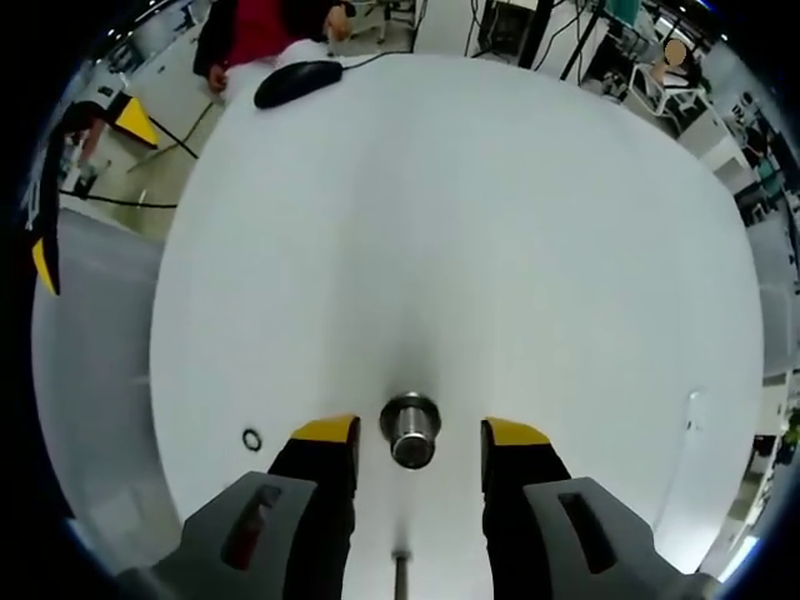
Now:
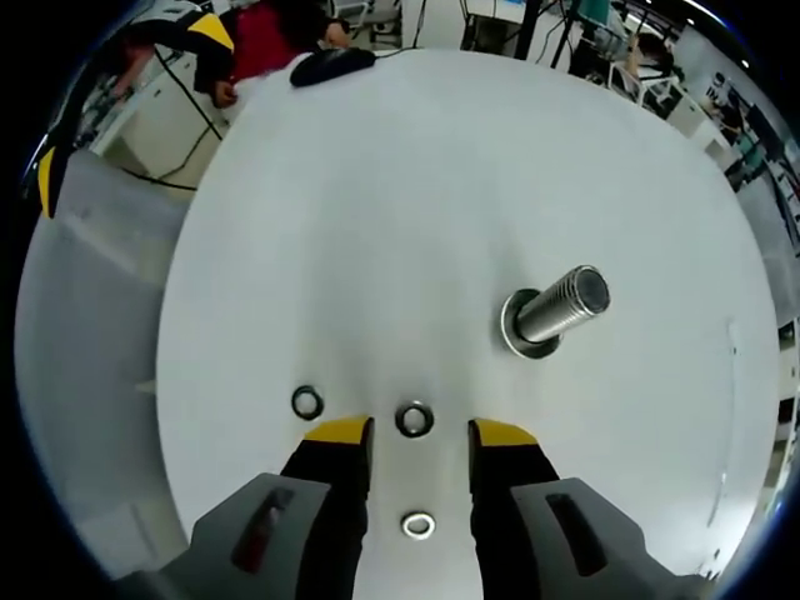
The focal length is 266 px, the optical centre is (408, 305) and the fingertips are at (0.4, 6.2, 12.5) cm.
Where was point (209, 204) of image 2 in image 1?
[186, 229]
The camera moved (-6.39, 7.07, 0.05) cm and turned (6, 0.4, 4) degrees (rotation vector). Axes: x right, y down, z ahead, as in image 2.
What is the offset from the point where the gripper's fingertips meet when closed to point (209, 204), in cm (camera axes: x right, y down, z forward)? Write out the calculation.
Same point in image 1: (186, 229)
Lens distortion: too large to triangulate
Estimated depth ≈ 17.0 cm
Right of the camera ≈ -17.2 cm
Down from the camera ≈ -8.8 cm
From the fingertips = (right, down, depth) - fingertips = (-17.2, -8.8, 17.0) - (0.4, 6.2, 12.5) = (-17.6, -15.0, 4.5) cm
Between the fingers? no
